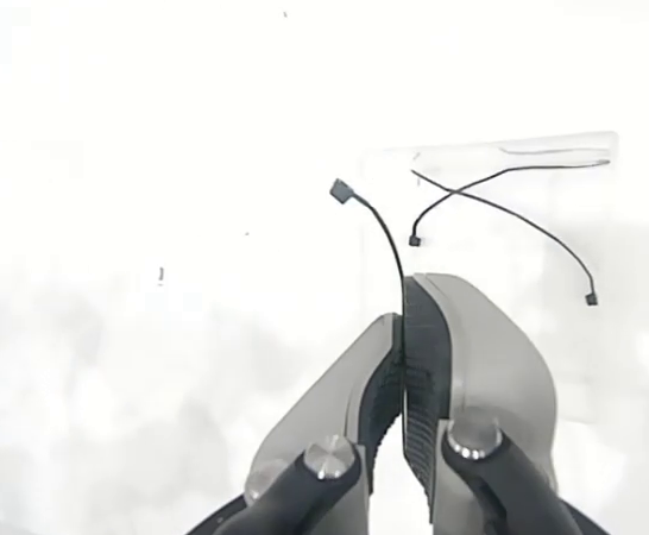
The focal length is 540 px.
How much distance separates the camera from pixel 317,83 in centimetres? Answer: 26.6
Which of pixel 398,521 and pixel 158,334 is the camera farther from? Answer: pixel 158,334
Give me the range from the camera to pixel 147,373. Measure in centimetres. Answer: 36.2
